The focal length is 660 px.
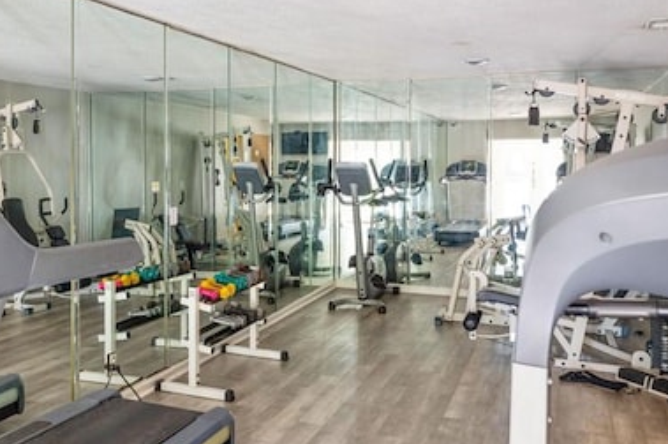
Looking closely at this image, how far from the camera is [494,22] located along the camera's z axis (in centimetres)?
418

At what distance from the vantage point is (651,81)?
258 inches

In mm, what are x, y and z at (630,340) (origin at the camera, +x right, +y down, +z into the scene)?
(2310, 925, 5497)

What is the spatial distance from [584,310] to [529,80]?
564cm

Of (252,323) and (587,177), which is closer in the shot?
(587,177)

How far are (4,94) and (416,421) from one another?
2780 millimetres

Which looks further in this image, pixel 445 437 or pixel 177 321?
pixel 177 321

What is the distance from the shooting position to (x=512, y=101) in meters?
7.36

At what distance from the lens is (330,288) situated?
24.5 feet

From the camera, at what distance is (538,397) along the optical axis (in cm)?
119

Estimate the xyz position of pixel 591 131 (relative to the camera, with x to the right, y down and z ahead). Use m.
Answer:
(1.86, -0.67, 4.98)

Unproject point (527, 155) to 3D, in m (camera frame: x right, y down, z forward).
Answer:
(2.06, -0.72, 7.26)

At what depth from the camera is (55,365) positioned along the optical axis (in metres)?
3.58

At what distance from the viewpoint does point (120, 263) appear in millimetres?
2068

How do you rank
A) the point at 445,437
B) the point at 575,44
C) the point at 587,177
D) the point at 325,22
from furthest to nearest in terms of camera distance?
the point at 575,44
the point at 325,22
the point at 445,437
the point at 587,177

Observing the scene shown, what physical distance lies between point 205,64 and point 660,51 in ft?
11.8

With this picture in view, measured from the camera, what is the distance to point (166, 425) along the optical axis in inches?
112

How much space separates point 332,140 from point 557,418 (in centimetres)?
435

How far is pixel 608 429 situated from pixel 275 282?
3307mm

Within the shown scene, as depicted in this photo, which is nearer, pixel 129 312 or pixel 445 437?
pixel 445 437

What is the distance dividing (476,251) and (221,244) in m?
2.25

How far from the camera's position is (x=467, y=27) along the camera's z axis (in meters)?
4.33

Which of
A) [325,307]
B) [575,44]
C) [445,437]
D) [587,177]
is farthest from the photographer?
[325,307]
